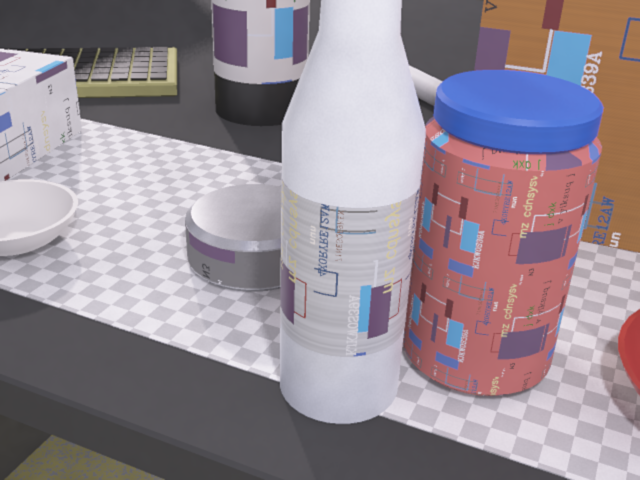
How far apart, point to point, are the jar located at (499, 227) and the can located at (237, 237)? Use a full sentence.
In the real scene, the jar located at (499, 227) and the can located at (237, 237) are separated by 16.9 cm, point to point.

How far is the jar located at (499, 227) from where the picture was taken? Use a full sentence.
The estimated depth of the jar located at (499, 227) from the camera is 32.6 cm.

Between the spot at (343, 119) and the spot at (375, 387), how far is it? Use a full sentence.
distance from the spot at (375, 387) to the spot at (343, 119) is roughly 13.3 cm

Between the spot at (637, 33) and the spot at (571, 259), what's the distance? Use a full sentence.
As the crow flies, the spot at (637, 33) to the spot at (571, 259) is 18.1 cm.

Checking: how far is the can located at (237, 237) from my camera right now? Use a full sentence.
Along the camera's viewing axis, the can located at (237, 237) is 43.9 cm out.

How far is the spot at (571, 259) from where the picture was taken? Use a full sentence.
The depth of the spot at (571, 259) is 34.9 cm.

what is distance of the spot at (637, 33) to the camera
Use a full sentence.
From the look of it, the spot at (637, 33) is 44.9 cm from the camera.

